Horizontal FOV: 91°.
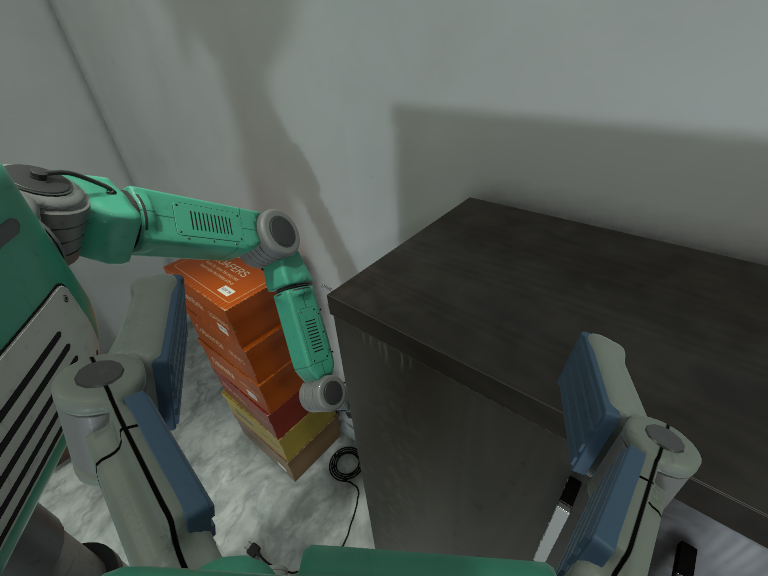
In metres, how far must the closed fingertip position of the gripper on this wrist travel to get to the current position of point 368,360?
0.329

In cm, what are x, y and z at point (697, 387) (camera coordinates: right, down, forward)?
(25.0, 7.9, 30.1)

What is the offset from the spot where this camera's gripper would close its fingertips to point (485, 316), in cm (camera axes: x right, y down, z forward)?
(10.3, 1.4, 25.8)

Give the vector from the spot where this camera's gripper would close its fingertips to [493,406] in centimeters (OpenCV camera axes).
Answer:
(9.8, 9.2, 21.5)

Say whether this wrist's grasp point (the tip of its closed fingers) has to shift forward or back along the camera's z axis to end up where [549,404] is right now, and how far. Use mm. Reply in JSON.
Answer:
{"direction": "forward", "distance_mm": 170}

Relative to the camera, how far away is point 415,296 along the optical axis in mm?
419

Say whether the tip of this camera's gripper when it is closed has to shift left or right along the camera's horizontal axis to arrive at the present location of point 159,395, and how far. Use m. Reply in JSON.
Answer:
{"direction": "left", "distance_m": 0.052}

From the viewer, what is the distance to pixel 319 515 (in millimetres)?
1326

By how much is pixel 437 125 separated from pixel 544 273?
0.330 metres

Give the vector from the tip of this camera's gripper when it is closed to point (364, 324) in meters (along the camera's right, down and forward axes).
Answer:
(-0.022, 0.025, 0.283)

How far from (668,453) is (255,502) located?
5.197ft

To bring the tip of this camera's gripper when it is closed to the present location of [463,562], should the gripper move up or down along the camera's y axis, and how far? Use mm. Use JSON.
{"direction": "down", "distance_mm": 19}

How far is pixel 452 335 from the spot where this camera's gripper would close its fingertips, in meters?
0.250

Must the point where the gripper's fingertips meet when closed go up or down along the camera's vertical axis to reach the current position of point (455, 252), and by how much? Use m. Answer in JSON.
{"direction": "up", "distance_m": 0.061}

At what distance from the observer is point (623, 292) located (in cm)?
40.3

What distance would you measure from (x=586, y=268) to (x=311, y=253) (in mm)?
775

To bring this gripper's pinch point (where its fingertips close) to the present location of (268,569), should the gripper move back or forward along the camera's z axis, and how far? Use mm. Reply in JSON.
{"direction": "back", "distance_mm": 77}

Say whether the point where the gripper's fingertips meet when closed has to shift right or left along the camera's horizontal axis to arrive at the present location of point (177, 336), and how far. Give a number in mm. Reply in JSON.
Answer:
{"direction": "left", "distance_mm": 52}

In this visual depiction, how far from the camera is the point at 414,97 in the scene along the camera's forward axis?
62.9 centimetres

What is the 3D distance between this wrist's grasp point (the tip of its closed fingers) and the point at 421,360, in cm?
25.7
